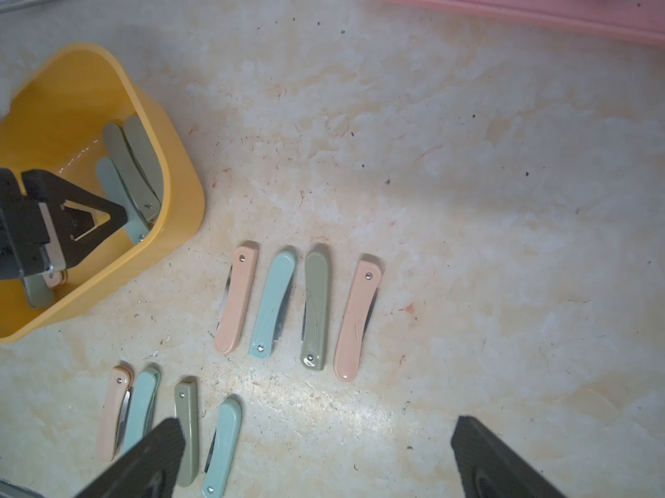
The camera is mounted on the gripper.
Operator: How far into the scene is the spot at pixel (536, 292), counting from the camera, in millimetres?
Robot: 188 mm.
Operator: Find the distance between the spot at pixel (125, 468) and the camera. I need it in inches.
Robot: 2.6 in.
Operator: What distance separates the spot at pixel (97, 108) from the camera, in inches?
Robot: 8.7 in.
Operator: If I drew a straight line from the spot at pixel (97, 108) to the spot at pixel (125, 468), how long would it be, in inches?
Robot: 10.3 in.
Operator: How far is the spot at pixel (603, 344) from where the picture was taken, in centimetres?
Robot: 18.3 cm.
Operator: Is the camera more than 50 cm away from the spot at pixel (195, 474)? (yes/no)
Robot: No.
